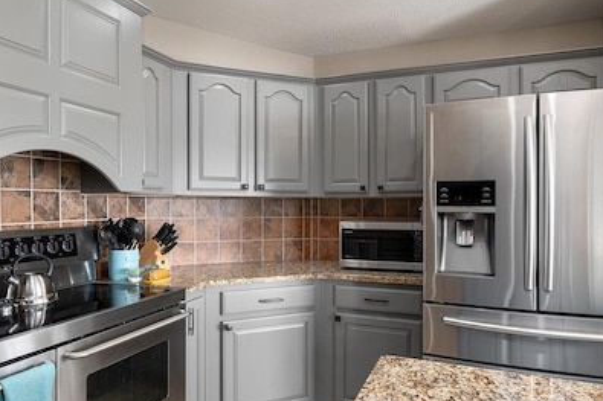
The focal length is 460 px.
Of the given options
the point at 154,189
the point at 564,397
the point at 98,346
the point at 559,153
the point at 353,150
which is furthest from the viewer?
the point at 353,150

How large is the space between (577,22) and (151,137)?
260cm

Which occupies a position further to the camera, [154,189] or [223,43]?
[223,43]

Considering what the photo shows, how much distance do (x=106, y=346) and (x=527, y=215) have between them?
1814mm

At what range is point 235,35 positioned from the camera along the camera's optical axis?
307 cm

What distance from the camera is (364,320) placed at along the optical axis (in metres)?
2.65

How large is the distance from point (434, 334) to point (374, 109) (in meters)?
1.46

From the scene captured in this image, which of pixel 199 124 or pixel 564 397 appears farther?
pixel 199 124

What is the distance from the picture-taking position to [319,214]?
3.45 meters

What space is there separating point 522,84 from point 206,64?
6.13 ft

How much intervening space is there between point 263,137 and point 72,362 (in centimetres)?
182

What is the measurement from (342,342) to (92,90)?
189 centimetres

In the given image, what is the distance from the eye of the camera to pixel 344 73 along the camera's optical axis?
3352 mm

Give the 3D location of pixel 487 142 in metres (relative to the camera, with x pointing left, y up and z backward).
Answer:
(-0.84, 0.26, -2.15)

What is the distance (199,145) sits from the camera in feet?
9.04

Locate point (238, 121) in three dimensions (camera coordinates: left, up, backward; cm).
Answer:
(40, 50, -289)

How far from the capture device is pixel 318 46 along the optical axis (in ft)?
10.7

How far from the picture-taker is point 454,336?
218cm

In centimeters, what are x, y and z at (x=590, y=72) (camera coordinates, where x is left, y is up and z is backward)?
(-154, 68, -256)

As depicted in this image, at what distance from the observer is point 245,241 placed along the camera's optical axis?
323 cm

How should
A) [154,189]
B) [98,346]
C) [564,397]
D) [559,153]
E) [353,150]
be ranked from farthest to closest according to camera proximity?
[353,150] → [154,189] → [559,153] → [98,346] → [564,397]

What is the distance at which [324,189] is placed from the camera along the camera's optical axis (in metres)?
3.12

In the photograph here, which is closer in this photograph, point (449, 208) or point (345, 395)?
point (449, 208)
